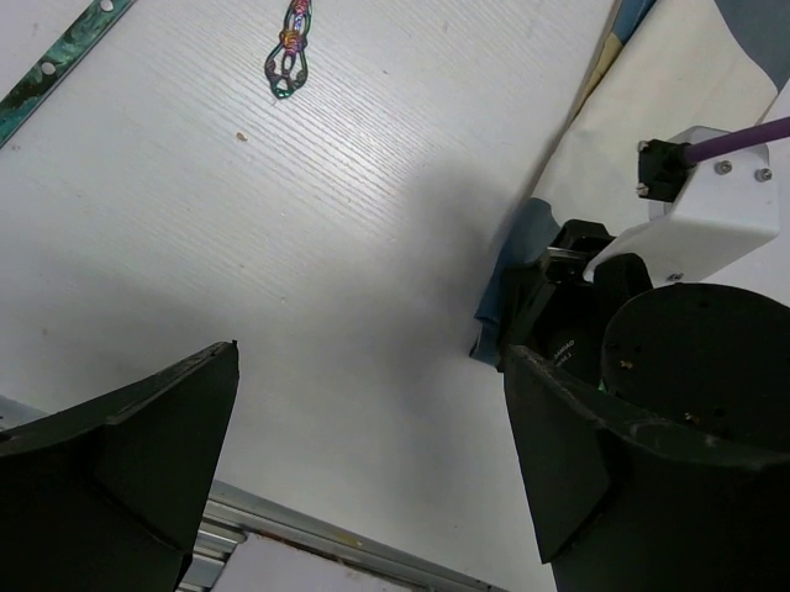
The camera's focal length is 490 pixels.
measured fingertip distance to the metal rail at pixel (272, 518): 26.2 centimeters
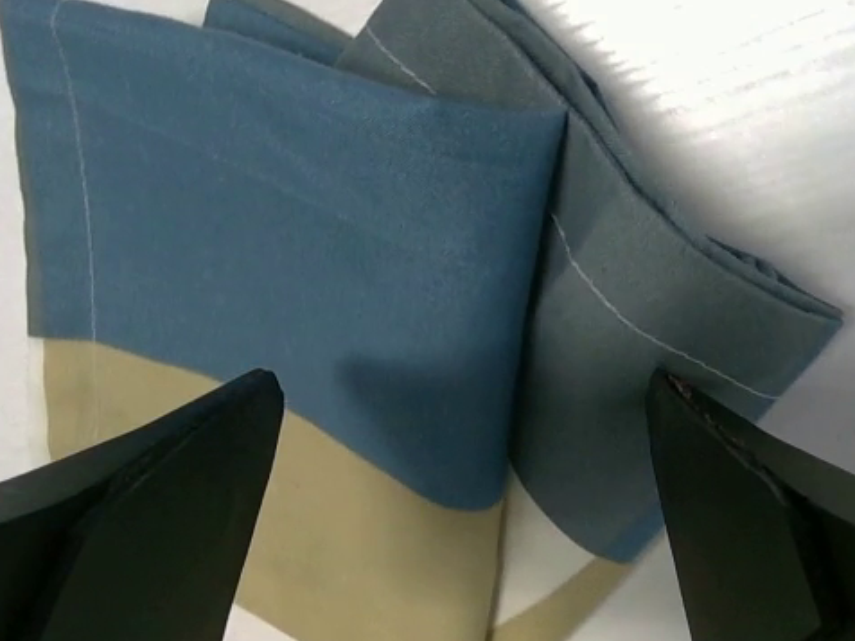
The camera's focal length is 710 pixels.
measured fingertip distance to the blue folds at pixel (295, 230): 5.4 centimeters
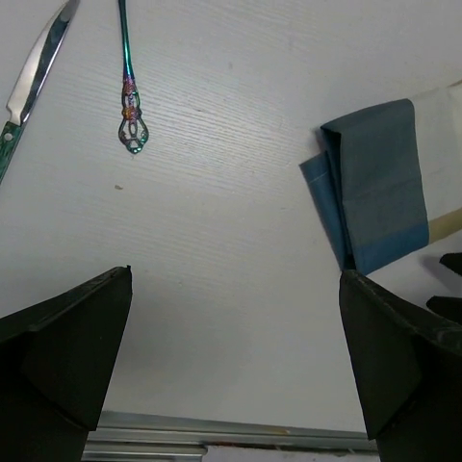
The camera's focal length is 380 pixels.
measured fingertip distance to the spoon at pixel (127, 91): 24.9 centimeters
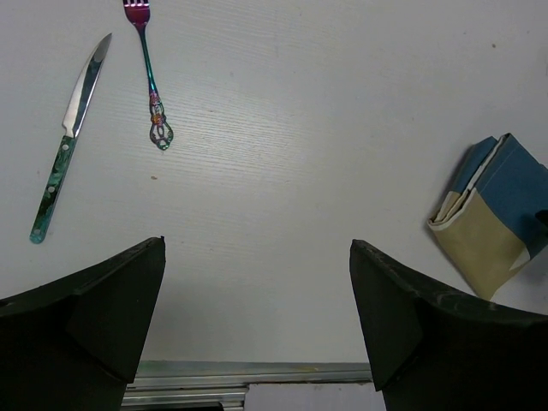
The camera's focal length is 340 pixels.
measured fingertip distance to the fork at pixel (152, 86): 29.9 centimeters
